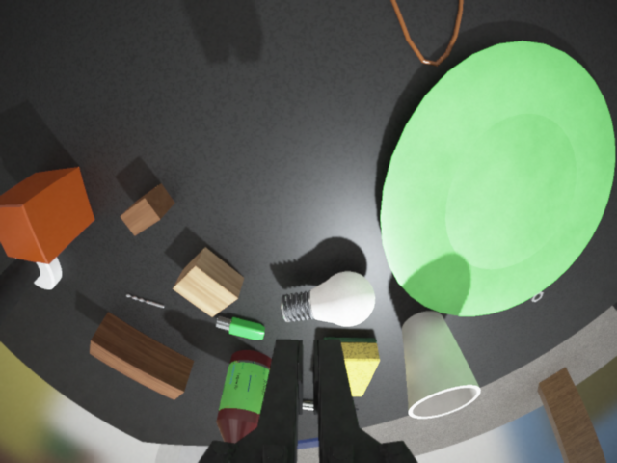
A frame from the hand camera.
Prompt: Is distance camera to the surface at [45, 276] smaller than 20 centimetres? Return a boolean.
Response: False

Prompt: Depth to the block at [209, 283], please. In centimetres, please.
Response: 22.3

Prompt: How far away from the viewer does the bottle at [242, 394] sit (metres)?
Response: 0.266

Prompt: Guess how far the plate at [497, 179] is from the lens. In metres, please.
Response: 0.189

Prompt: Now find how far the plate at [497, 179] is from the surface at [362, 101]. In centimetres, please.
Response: 12.6

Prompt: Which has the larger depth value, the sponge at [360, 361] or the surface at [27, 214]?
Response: sponge at [360, 361]

